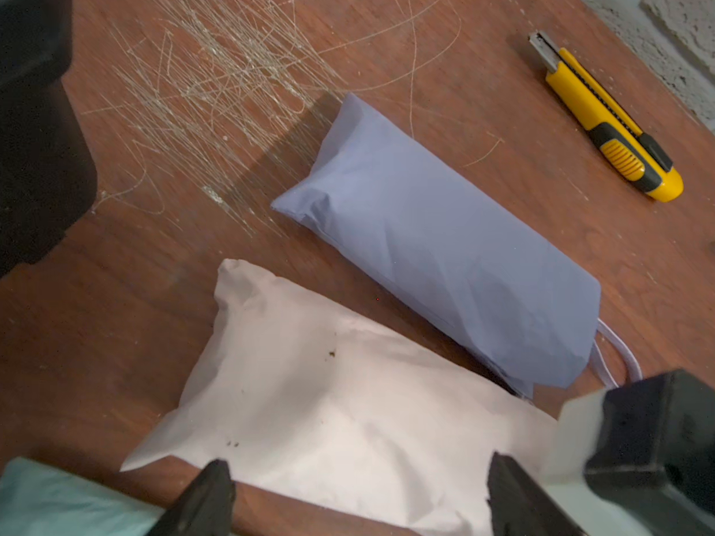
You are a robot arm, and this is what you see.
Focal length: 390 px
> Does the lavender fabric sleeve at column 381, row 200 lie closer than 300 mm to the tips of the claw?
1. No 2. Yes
2.
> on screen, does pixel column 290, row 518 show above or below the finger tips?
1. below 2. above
1.
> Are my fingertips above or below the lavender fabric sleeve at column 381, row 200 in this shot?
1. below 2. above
1.
